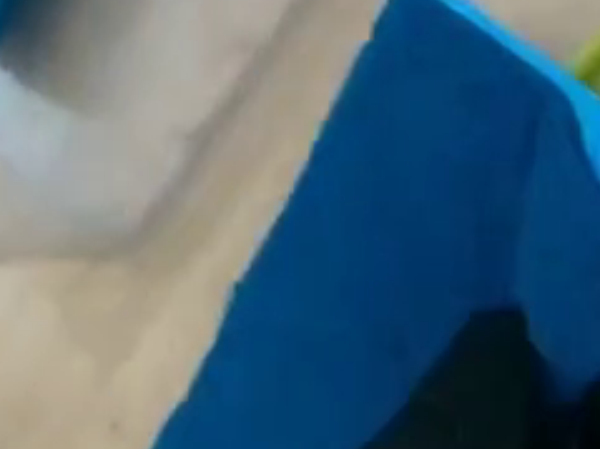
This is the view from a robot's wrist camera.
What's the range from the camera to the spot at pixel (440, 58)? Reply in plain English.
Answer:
It's roughly 10.9cm from the lens.
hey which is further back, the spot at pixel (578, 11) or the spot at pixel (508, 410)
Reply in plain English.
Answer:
the spot at pixel (578, 11)
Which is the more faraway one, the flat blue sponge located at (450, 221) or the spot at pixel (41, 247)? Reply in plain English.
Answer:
The spot at pixel (41, 247), it's more distant.
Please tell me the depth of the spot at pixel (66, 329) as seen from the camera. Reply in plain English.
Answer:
Somewhere near 19.0cm.
